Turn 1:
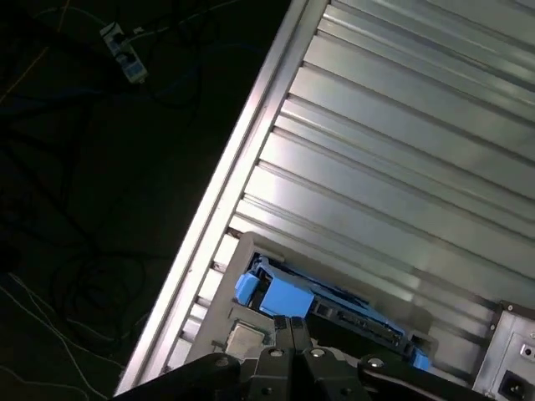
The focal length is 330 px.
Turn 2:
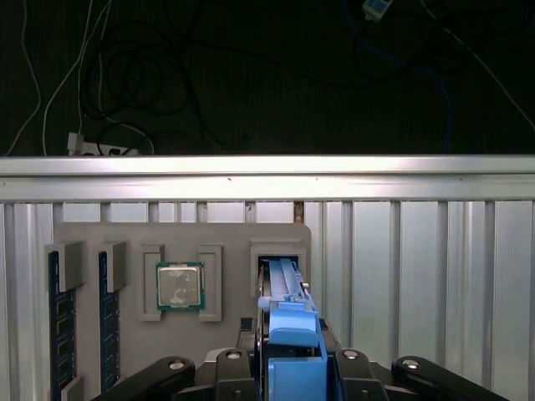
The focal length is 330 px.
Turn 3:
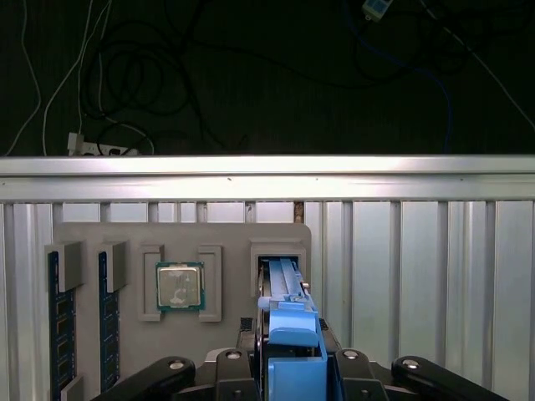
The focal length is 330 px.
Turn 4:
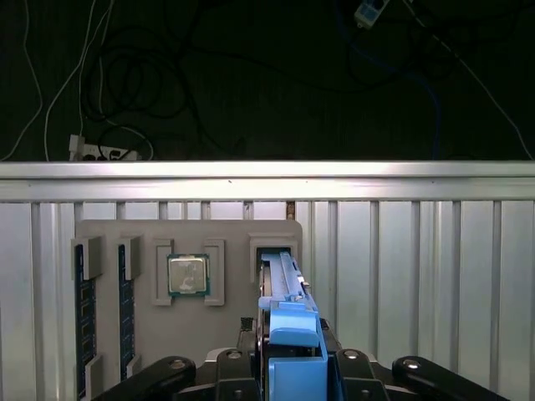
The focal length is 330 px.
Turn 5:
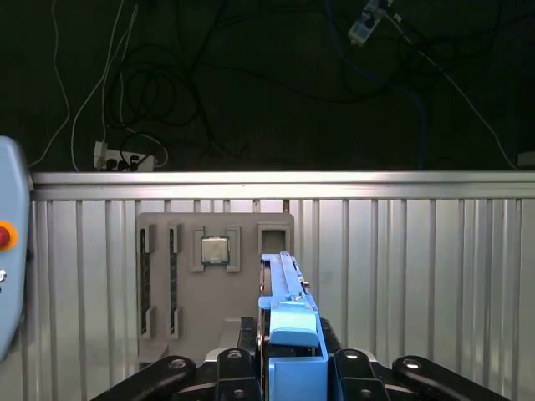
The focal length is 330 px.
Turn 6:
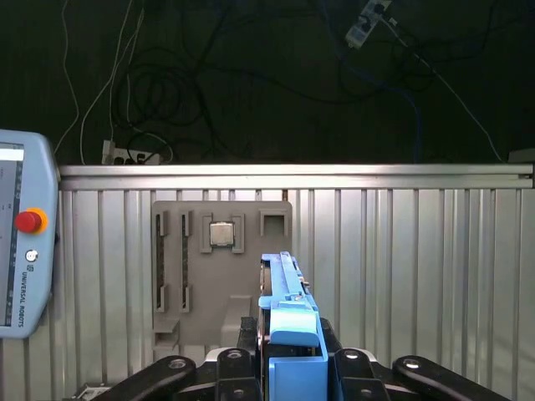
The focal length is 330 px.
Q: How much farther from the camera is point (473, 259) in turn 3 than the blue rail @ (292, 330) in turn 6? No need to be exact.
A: 156 millimeters
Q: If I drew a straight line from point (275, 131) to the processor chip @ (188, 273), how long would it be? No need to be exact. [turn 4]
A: 914 millimeters
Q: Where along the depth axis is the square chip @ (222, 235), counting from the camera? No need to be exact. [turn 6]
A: 480 millimeters
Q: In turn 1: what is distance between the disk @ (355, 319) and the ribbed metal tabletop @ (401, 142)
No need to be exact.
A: 231 millimeters
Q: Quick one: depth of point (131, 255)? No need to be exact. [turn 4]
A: 281 millimeters
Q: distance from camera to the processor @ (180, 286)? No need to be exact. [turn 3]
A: 252 millimeters
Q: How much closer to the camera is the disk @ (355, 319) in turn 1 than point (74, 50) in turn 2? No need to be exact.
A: 905 millimeters
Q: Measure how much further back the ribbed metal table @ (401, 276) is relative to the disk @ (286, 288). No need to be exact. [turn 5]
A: 289 millimeters
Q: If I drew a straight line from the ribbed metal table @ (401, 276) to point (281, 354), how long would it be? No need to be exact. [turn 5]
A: 381 millimeters
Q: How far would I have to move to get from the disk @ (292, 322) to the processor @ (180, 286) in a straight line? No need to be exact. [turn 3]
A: 146 millimeters
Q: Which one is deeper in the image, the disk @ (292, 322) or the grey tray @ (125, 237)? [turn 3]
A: the grey tray
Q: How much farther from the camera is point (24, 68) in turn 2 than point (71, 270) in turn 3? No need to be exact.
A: 857 millimeters
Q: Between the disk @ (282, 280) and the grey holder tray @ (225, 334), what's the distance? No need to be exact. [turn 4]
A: 144 millimeters
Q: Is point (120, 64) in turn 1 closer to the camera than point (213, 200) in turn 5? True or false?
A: false
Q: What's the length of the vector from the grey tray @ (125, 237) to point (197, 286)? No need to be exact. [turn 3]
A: 70 millimeters
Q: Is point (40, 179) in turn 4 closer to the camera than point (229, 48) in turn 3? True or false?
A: true
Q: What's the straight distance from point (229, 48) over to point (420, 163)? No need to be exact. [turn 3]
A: 985 millimeters
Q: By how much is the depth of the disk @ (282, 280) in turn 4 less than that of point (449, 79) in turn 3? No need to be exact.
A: 907 millimeters
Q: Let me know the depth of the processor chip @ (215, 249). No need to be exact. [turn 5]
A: 425 millimeters
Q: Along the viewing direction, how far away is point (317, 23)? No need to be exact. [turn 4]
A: 1128 millimeters
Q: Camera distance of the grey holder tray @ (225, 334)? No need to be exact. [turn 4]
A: 306 millimeters
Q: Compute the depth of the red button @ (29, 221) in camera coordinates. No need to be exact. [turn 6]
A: 444 millimeters
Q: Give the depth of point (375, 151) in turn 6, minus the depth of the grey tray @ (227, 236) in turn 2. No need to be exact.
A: 1087 millimeters
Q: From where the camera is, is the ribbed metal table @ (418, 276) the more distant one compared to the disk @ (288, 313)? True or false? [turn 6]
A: true
